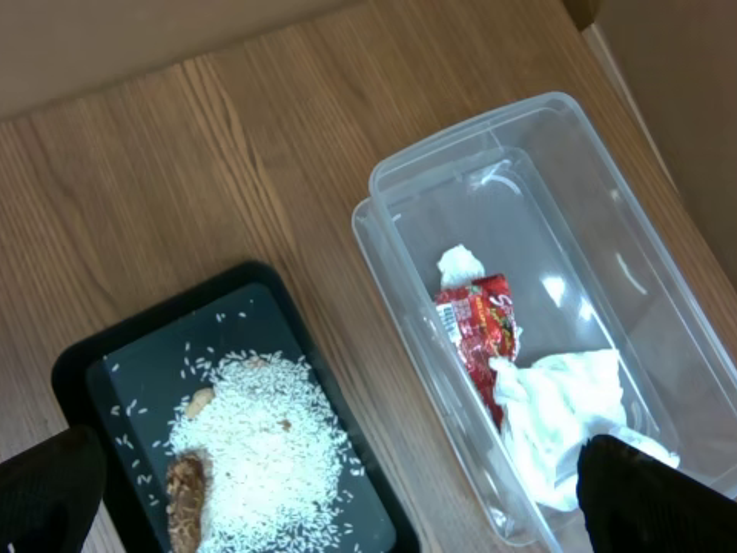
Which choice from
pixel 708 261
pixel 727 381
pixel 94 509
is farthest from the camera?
pixel 708 261

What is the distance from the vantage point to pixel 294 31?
1.614 ft

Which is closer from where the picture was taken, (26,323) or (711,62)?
(26,323)

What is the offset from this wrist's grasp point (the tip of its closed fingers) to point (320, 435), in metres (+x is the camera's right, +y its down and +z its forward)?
(-0.035, 0.097, 0.315)

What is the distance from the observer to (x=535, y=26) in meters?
0.545

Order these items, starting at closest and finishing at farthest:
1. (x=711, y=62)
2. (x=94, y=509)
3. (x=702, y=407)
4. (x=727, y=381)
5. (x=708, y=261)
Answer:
(x=94, y=509) < (x=727, y=381) < (x=702, y=407) < (x=711, y=62) < (x=708, y=261)

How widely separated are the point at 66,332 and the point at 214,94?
0.816 feet

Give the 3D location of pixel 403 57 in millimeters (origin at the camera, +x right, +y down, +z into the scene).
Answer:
(34, -222, 507)

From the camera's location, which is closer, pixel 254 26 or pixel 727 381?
pixel 727 381

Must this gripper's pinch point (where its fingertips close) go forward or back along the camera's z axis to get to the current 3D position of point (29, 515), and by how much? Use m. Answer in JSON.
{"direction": "back", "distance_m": 0.024}

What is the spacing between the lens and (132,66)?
17.36 inches

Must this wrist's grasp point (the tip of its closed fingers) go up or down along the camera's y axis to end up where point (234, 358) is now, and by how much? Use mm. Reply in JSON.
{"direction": "down", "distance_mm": 34}

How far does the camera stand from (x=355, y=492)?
40.6cm

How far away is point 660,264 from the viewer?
395 millimetres

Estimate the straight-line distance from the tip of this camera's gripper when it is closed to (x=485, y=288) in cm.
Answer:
33.3

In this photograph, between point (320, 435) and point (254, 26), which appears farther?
point (254, 26)

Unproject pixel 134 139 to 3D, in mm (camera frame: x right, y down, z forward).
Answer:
(-211, -124, 439)

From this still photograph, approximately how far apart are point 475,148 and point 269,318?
0.229 m

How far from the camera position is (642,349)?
0.461 m

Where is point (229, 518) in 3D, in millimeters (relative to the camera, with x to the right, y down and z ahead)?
(-109, 190, 383)

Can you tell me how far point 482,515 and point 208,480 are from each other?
0.229m

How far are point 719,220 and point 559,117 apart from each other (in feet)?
0.739

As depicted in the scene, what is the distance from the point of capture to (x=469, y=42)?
525 mm

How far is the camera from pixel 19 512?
69mm

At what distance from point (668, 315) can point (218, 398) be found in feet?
1.211

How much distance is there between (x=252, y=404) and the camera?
405 mm

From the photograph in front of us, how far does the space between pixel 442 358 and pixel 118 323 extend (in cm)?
26.4
